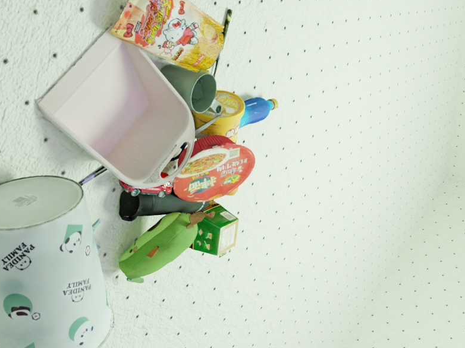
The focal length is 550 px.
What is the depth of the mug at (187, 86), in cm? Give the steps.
Edge pixels: (168, 64), (205, 111)
True span parallel to the image plane ≈ 12.7 cm
Span in pixels = √((205 - 168)² + (111 - 64)²) = 60 px
Depth = focal length · true span / span in pixels = 550 · 12.7 / 60 = 116.4 cm
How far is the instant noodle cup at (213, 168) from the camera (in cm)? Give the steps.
Edge pixels: (229, 138), (193, 202)
True span parallel to the image plane ≈ 16.2 cm
Span in pixels = √((229 - 193)² + (202 - 138)²) = 73 px
Depth = focal length · true span / span in pixels = 550 · 16.2 / 73 = 122.1 cm
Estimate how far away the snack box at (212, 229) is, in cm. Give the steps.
Edge pixels: (221, 205), (206, 253)
True span parallel to the image plane ≈ 12.7 cm
Span in pixels = √((221 - 206)² + (253 - 205)²) = 50 px
Depth = focal length · true span / span in pixels = 550 · 12.7 / 50 = 139.7 cm
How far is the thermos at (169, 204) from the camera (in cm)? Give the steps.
Edge pixels: (118, 202), (206, 208)
True span parallel to the image plane ≈ 20.0 cm
Span in pixels = √((206 - 118)² + (208 - 202)²) = 88 px
Depth = focal length · true span / span in pixels = 550 · 20.0 / 88 = 125.0 cm
